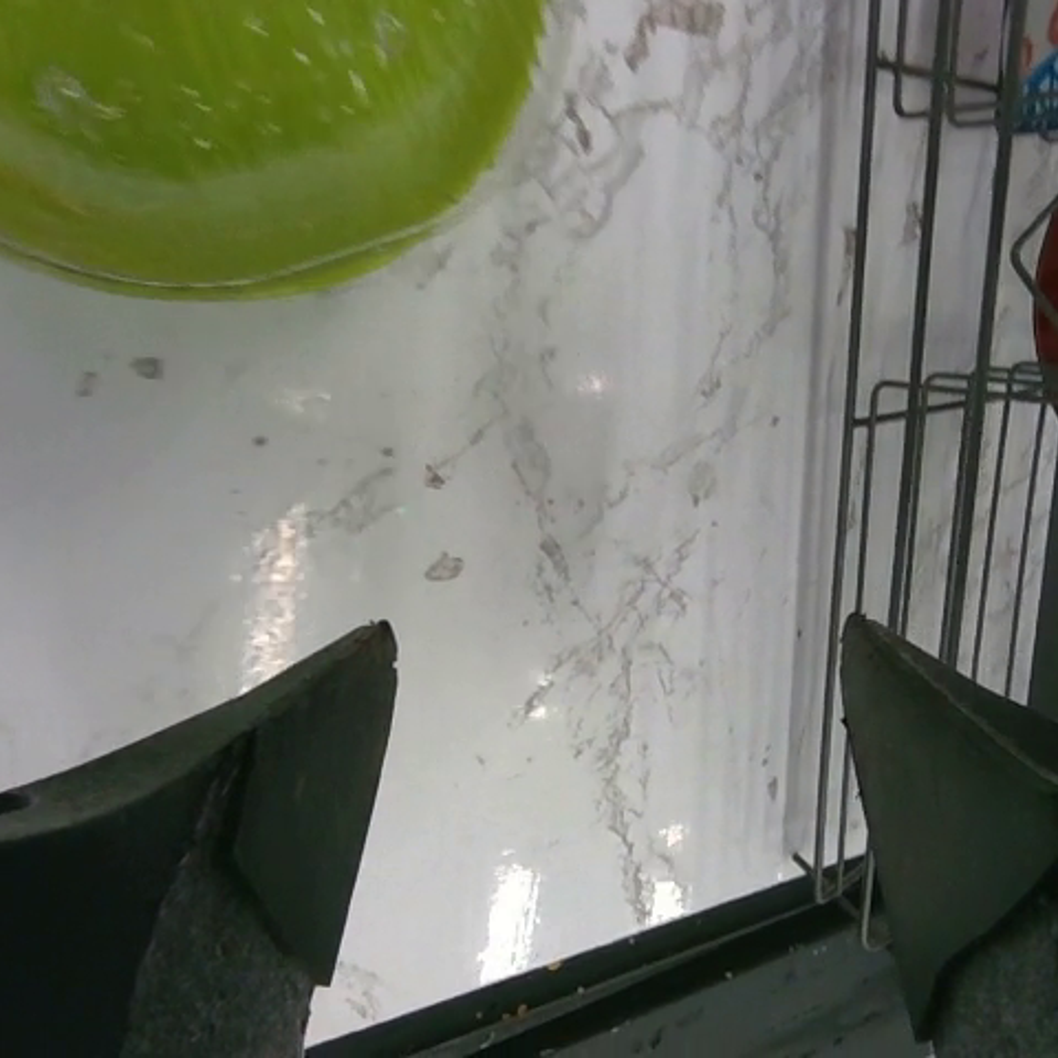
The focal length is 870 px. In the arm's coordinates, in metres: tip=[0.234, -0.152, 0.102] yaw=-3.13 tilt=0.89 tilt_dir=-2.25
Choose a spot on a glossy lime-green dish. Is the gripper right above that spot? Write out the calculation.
Glossy lime-green dish: pixel (159, 148)
Where the gripper would land: (394, 540)
Gap right in the picture ~ -0.047 m
Gap up in the picture ~ 0.087 m
Picture right, in the arm's axes = (cos(yaw), sin(yaw)) = (cos(-3.13), sin(-3.13)) = (-1.000, -0.012)
Picture up, in the arm's axes = (-sin(yaw), cos(yaw)) = (0.012, -1.000)
Move = gap right * picture right + gap up * picture up = -0.047 * (-1.000, -0.012) + 0.087 * (0.012, -1.000) = (0.048, -0.086) m
New position = tip + move = (0.234, -0.152) + (0.048, -0.086) = (0.282, -0.238) m
Distance to move = sqrt(0.048**2 + (-0.086)**2) = 0.098 m
Lined up (within 0.02 m)? 0.098 >= 0.02, so no
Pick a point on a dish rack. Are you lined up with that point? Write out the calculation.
Dish rack: pixel (973, 556)
Where the gripper would land: (394, 540)
Gap right in the picture ~ 0.278 m
Gap up in the picture ~ -0.052 m
Picture right, in the arm's axes = (cos(yaw), sin(yaw)) = (cos(-3.13), sin(-3.13)) = (-1.000, -0.012)
Picture up, in the arm's axes = (-sin(yaw), cos(yaw)) = (0.012, -1.000)
Move = gap right * picture right + gap up * picture up = 0.278 * (-1.000, -0.012) + (-0.052) * (0.012, -1.000) = (-0.279, 0.049) m
New position = tip + move = (0.234, -0.152) + (-0.279, 0.049) = (-0.045, -0.103) m
Distance to move = sqrt((-0.279)**2 + 0.049**2) = 0.283 m
Lined up (within 0.02 m)? 0.283 >= 0.02, so no
